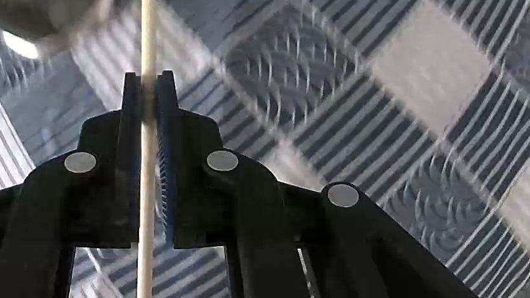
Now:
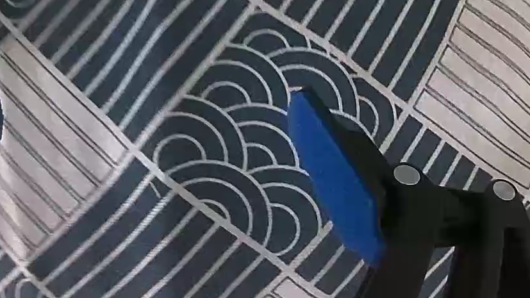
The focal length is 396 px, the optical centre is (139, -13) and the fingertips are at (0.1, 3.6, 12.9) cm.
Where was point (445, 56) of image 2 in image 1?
[394, 44]
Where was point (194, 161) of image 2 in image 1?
[242, 75]
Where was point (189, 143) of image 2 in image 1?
[241, 65]
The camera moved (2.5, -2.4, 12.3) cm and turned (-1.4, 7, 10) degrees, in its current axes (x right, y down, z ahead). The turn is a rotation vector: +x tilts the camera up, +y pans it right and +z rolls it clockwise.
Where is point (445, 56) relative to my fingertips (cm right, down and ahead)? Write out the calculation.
Same point in image 1: (394, 44)
Lens distortion: significant, but it mostly cancels in the depth
Corrected for the turn = (394, 44) rotated by (1.4, -7, -10) degrees = (335, -7)
Parallax in x = 335 - 445 = -110 px
Pixels from centre = 335 - 139 = 196 px
Depth = (focal length * move right - pixels from centre * move ahead) / parallax = (396 * 2.5 - 196 * 12.3) / (-110) = (990 - 2410.8) / (-110) = -1420.8 / (-110) = 12.9 cm
Right of the camera ~ 13.1 cm
Down from the camera ~ 3.0 cm
Offset = (right, down, depth) - fingertips = (13.1, 3.0, 12.9) - (0.1, 3.6, 12.9) = (13.0, -0.6, 0.0) cm
Between the fingers? no
